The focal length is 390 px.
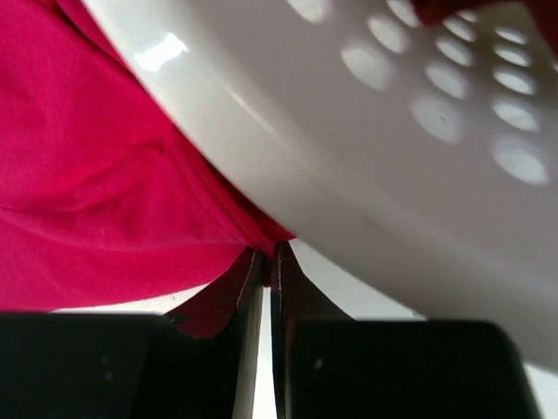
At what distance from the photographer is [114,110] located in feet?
0.53

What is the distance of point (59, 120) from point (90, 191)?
0.111ft

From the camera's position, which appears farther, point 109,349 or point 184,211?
point 184,211

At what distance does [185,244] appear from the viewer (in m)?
0.18

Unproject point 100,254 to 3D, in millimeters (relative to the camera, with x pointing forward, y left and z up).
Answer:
(197, 91, -23)

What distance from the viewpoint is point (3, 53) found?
0.16m

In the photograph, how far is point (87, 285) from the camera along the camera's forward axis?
0.20 meters

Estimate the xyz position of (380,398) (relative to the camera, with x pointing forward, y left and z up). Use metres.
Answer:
(0.030, -0.008, -0.015)

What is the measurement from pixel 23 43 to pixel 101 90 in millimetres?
36

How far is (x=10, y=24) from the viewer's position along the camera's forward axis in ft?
0.50

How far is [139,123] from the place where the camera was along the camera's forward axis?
16.3cm

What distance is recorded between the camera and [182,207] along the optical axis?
16.7 cm

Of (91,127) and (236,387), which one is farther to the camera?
(91,127)

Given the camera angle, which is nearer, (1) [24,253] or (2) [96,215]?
(2) [96,215]

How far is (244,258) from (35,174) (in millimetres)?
121

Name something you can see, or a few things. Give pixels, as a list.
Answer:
- basket wall (365, 160)

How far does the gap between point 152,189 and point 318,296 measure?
10.8cm

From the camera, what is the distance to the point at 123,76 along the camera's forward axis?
15.4 centimetres
